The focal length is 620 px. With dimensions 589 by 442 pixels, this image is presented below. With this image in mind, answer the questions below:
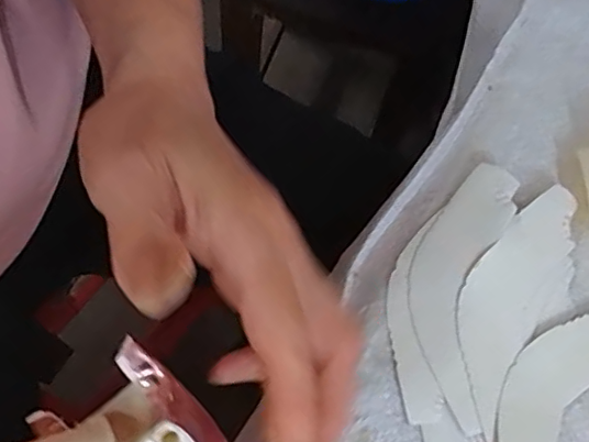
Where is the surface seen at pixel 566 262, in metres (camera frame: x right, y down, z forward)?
(0.125, 0.020, 0.277)

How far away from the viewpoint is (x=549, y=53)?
31.7 cm

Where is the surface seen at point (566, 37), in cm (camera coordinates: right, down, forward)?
(14.0, -9.3, 32.1)

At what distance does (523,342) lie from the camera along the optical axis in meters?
0.27

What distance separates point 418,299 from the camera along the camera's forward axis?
266 mm

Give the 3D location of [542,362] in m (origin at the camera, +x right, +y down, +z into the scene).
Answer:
(0.109, 0.063, 0.264)

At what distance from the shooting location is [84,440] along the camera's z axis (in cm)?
15.7

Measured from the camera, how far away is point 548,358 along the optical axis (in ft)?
0.87

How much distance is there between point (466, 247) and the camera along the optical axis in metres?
0.27

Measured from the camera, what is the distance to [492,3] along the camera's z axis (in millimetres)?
357

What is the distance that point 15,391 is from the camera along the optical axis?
0.41 meters

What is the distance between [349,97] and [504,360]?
1.463 feet

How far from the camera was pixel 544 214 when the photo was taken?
0.906 feet
